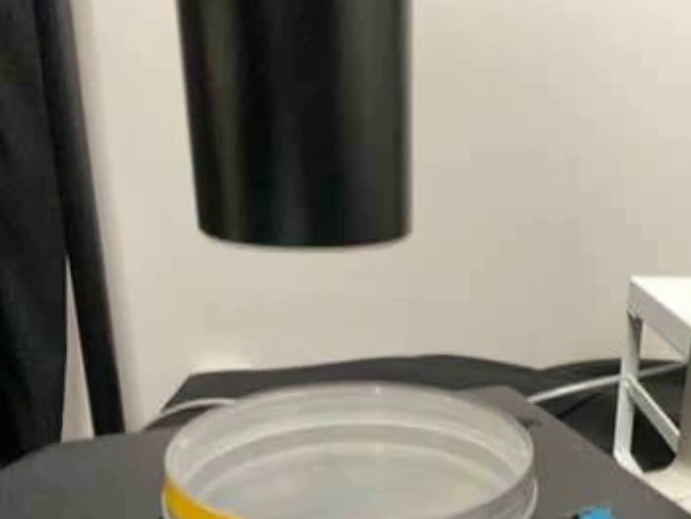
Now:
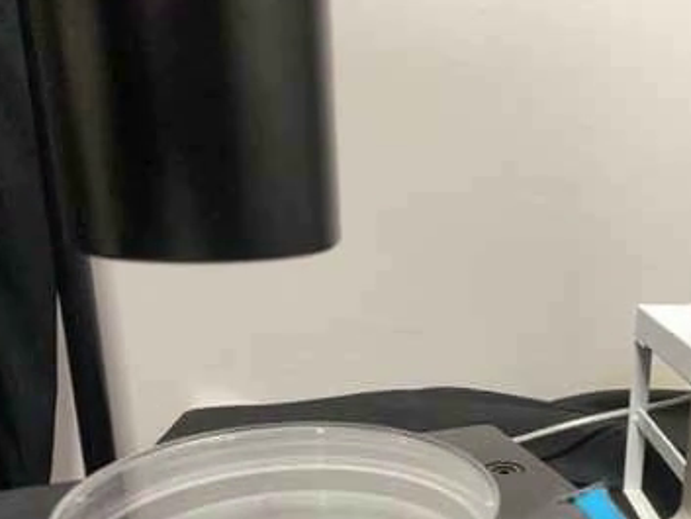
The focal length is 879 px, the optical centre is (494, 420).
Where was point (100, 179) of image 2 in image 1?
[232, 176]
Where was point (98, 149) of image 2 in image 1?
[232, 153]
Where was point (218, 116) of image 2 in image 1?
[328, 129]
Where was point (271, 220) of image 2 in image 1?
[362, 210]
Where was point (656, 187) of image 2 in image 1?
[650, 167]
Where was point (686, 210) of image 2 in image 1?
[678, 190]
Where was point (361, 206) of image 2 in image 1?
hidden
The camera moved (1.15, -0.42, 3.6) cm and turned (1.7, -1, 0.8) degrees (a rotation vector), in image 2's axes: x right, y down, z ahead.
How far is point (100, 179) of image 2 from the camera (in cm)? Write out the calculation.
In image 1: (232, 176)
Lens distortion: small
Corrected for the turn = (232, 176) rotated by (-1.7, 1, -0.8) degrees = (247, 209)
Disparity in x = 247 − 100 = 147 px
Pixels from centre = 247 − 494 = -247 px
Depth = (focal length × move right − pixels from centre × move ahead) ÷ disparity = (879 × 1.15 − (-247) × 3.6) ÷ 147 = (1010.85 − (-889.2)) ÷ 147 = 1900.05 ÷ 147 = 12.9 cm
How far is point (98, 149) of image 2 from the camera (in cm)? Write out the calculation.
In image 1: (232, 153)
Lens distortion: small
Corrected for the turn = (232, 153) rotated by (-1.7, 1, -0.8) degrees = (247, 186)
Disparity in x = 247 − 98 = 149 px
Pixels from centre = 247 − 494 = -247 px
Depth = (focal length × move right − pixels from centre × move ahead) ÷ disparity = (879 × 1.15 − (-247) × 3.6) ÷ 149 = (1010.85 − (-889.2)) ÷ 149 = 1900.05 ÷ 149 = 12.8 cm
